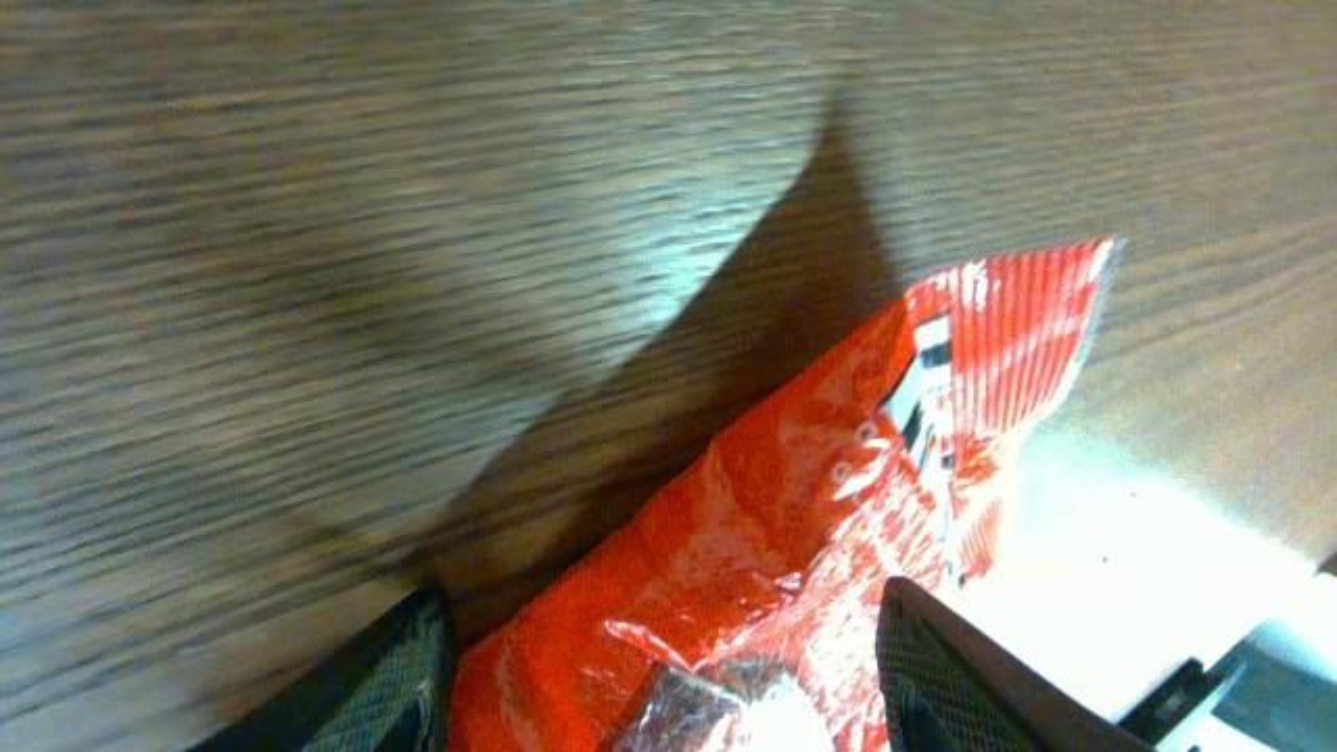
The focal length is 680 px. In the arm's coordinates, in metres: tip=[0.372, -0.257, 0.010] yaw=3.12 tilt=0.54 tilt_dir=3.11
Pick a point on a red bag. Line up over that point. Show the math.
Red bag: at (842, 491)
Spot straight below the gripper: (665, 617)
Error right in the image ≈ 0.027 m
Error up in the image ≈ 0.014 m
Image right, in the arm's axes = (cos(yaw), sin(yaw)) = (cos(3.12), sin(3.12)) = (-1.000, 0.022)
Image up, in the arm's axes = (-sin(yaw), cos(yaw)) = (-0.022, -1.000)
Move = error right × image right + error up × image up = 0.027 × (-1.000, 0.022) + 0.014 × (-0.022, -1.000) = (-0.027, -0.013) m
New position = tip + move = (0.372, -0.257) + (-0.027, -0.013) = (0.345, -0.270) m
Distance to move = √((-0.027)² + (-0.013)²) = 0.030 m
Lined up before the move (within 0.02 m)? 0.030 ≥ 0.02, so no
